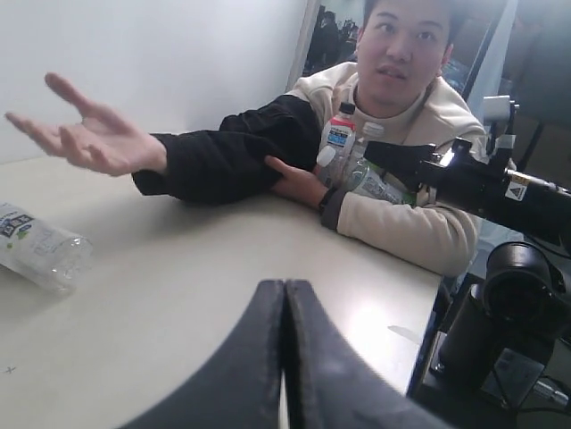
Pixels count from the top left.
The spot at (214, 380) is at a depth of 7 centimeters.
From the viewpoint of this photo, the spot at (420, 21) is 74 centimeters away.
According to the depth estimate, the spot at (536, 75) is 337 centimeters from the camera.
